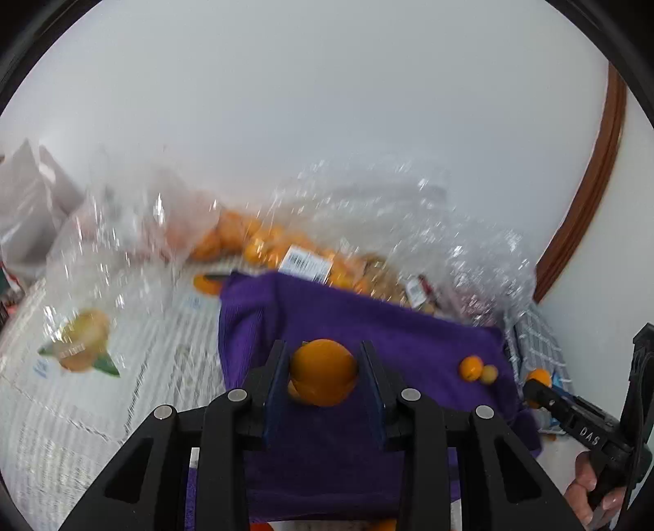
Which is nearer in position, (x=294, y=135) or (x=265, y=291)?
(x=265, y=291)

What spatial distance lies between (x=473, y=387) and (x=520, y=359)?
0.132 metres

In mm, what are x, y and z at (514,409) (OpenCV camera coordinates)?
(235, 158, 212)

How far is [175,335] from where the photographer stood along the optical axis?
18.6 cm

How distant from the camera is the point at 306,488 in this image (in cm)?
12.4

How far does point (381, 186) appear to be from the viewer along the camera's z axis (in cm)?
34.0

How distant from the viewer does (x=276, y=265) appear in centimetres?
29.7

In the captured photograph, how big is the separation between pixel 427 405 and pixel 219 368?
164 millimetres

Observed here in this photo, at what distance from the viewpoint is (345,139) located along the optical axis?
309 mm

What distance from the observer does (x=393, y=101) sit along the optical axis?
11.01 inches

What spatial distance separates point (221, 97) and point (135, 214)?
0.197 meters

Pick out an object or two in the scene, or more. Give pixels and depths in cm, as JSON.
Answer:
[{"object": "purple cloth", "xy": [368, 327], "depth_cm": 27.4}]

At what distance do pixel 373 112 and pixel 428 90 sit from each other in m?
0.101

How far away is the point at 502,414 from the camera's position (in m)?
0.221

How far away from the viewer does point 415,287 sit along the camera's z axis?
0.333m

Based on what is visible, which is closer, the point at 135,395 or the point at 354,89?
the point at 135,395

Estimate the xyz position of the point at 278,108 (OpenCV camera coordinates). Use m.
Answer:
(-0.060, -0.231, 0.272)

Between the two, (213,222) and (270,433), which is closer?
(270,433)
